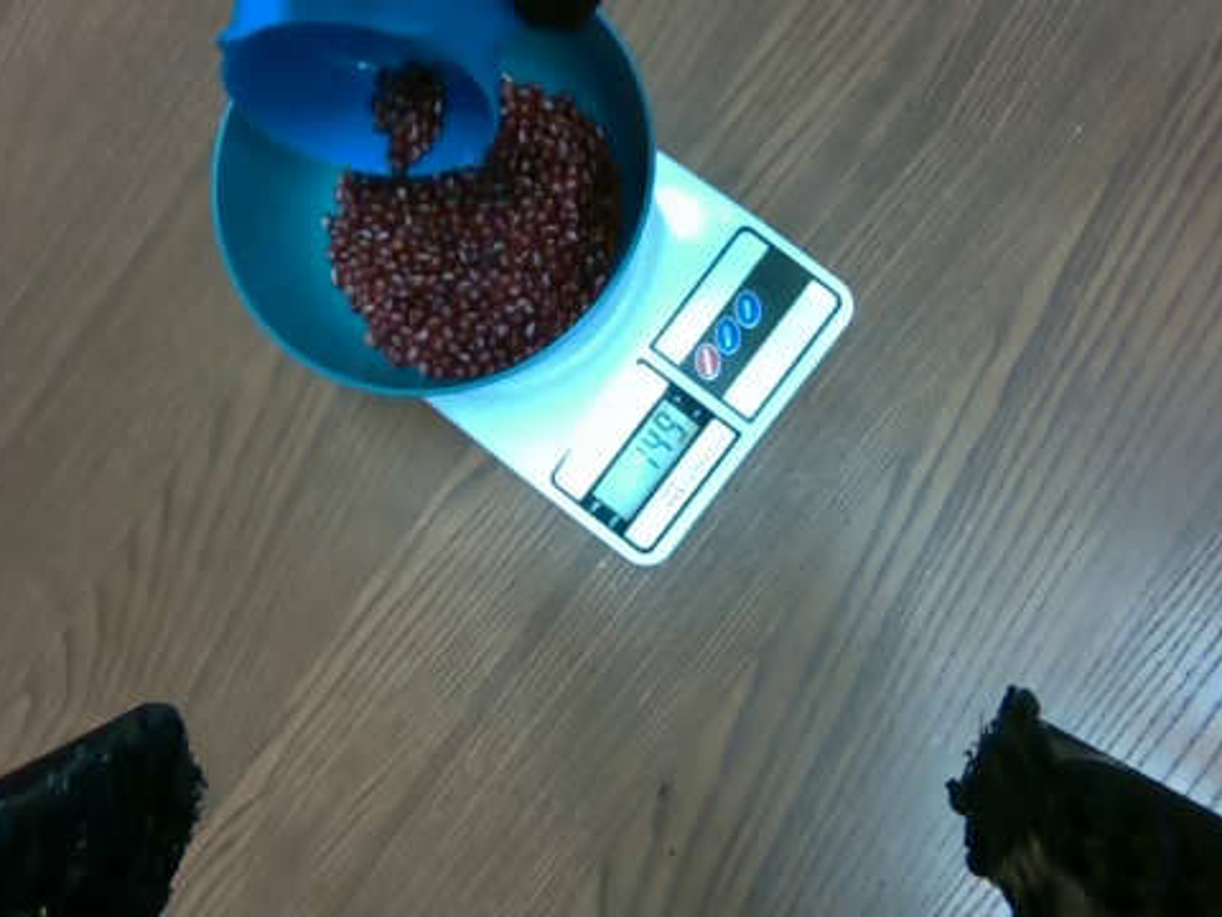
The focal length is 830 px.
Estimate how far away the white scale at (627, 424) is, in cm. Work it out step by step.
Physical size ≈ 15.2 cm
Opposite edges: (539, 491), (754, 219)
Size in pixels = √((754 - 539)² + (491 - 219)²) = 347 px
Depth = focal length × physical size / size in pixels = 830 × 15.2 / 347 = 36.4 cm
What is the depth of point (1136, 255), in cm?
35.6
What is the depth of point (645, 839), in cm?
36.9
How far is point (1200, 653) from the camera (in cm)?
34.1
